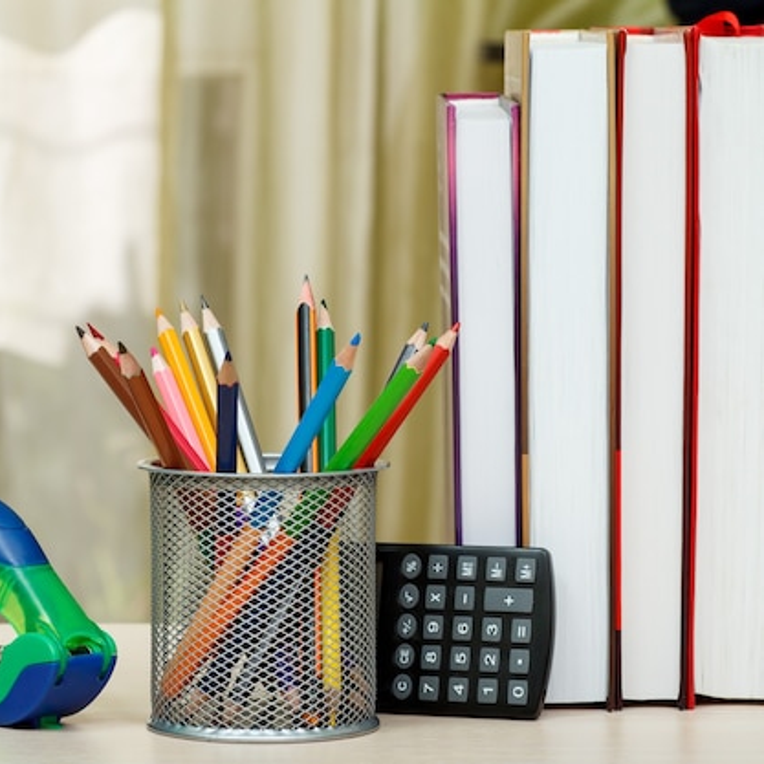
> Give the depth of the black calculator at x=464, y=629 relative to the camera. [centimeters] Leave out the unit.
101.5
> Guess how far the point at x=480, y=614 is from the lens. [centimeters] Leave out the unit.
101.6
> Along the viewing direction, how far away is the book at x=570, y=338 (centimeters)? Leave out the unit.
100.9
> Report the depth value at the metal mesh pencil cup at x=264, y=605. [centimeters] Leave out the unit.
95.6
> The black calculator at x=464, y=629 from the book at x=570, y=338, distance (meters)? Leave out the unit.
0.123
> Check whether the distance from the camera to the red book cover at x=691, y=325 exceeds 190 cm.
No
